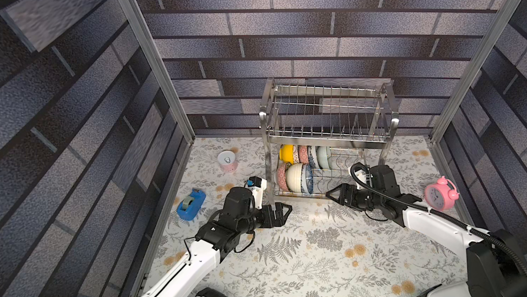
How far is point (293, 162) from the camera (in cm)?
101.9
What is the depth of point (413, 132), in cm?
127.3
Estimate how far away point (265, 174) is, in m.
0.894
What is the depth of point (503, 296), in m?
0.434
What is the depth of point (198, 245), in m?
0.550
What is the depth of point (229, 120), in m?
1.208
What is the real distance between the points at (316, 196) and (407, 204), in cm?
46.6
